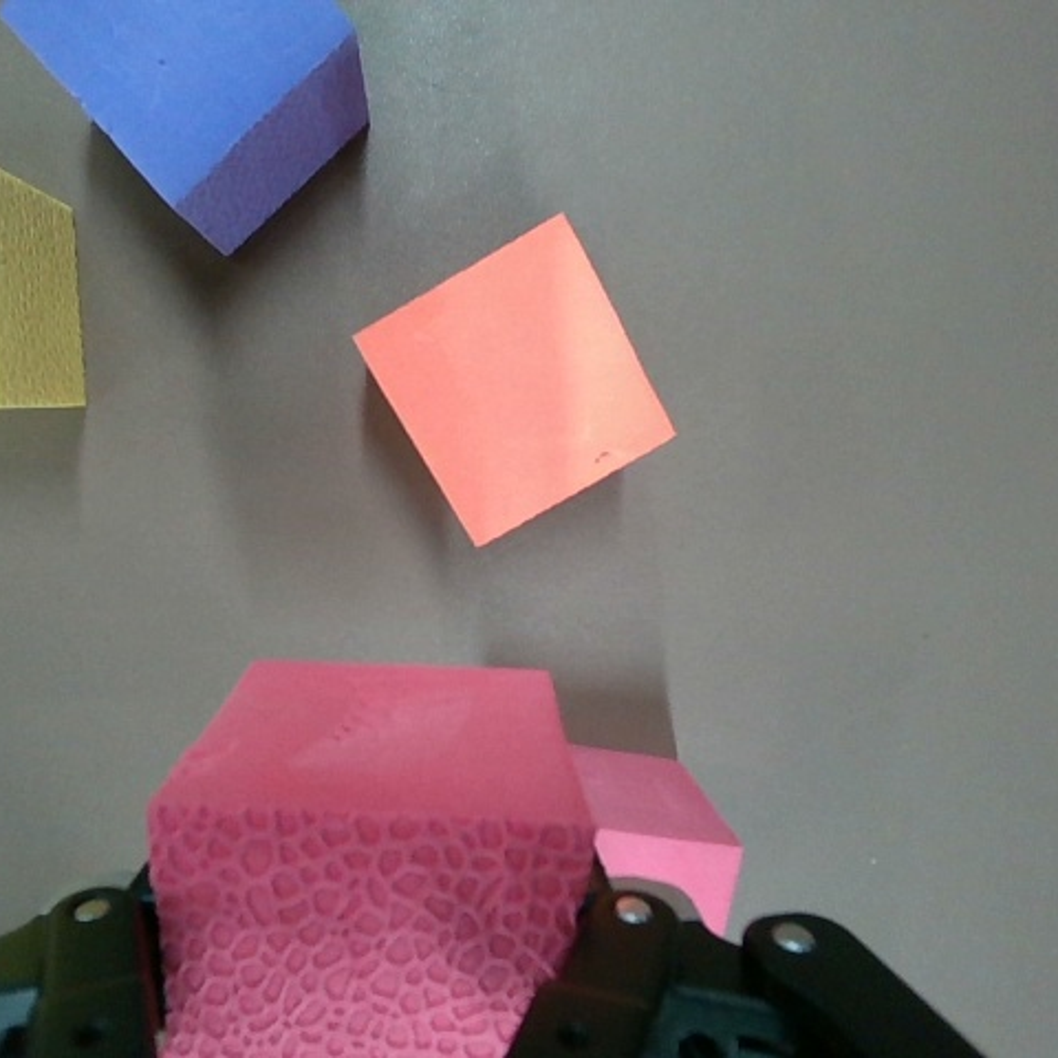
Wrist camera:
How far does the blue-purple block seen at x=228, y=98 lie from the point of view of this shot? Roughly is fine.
approximately 8 inches
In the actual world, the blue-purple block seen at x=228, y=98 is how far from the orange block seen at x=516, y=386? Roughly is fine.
approximately 4 inches
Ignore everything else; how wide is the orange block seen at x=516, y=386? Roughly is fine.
approximately 2 inches
